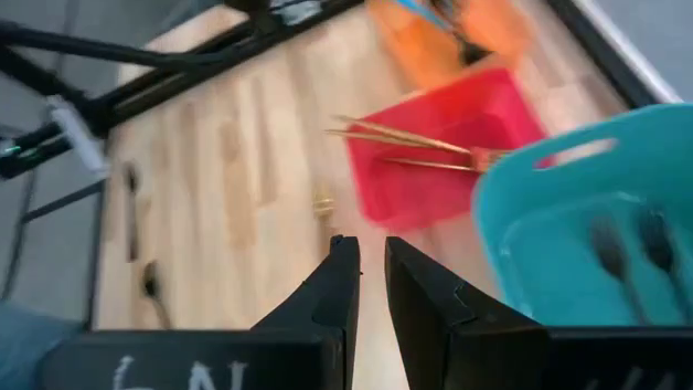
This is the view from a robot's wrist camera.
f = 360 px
From where the picture was taken, pixel <181, 227> is about 52.3cm away.
From where the picture was taken, the teal bin near <567, 186> is about 32.8cm away.
From where the picture was taken, pixel <548, 56> is about 42.6cm away.
From where the picture was taken, pixel <221, 280> is about 46.6cm away.
From where the picture was taken, pixel <160, 134> is about 62.0cm away.
From where the picture was taken, pixel <592, 252> is about 33.5cm away.
Between pixel <253, 228> and pixel <445, 311>, the one closer to the camera is pixel <445, 311>.
Pixel <548, 56> and the teal bin near <567, 186> are 18.9cm apart.
